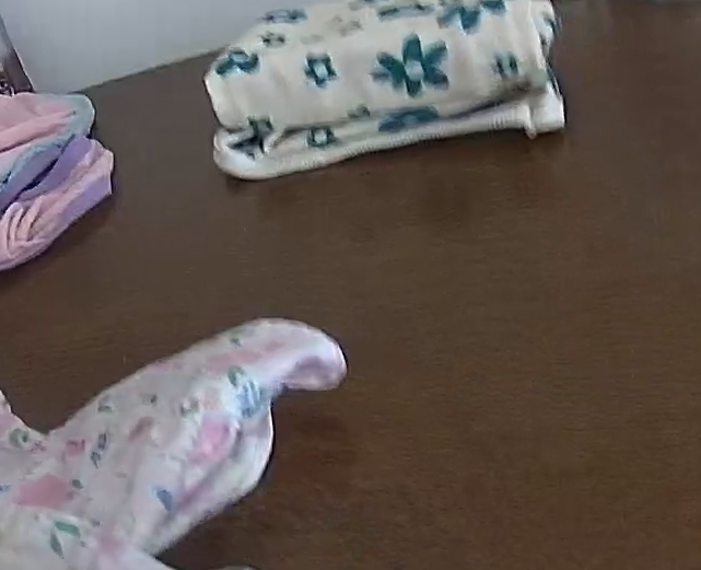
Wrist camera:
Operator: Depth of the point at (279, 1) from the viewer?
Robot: Depth: 23.9 inches.
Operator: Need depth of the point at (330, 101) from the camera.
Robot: I'd say 14.9 inches.
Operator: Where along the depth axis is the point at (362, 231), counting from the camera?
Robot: Maybe 12.9 inches.
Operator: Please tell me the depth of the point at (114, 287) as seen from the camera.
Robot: Maybe 13.6 inches.
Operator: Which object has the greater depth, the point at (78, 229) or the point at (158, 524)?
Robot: My answer is the point at (78, 229).
